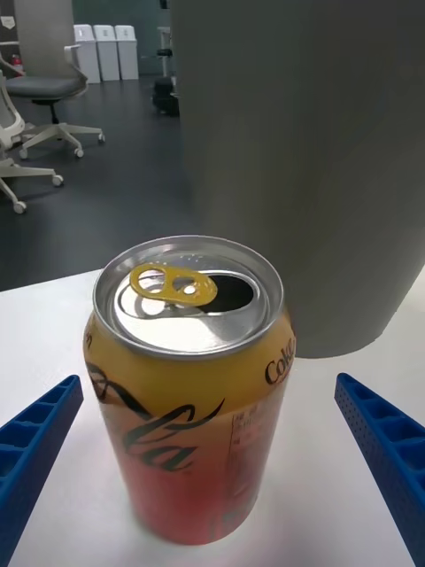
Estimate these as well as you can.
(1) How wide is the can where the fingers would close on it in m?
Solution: 0.058 m
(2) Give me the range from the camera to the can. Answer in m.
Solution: 0.085 m
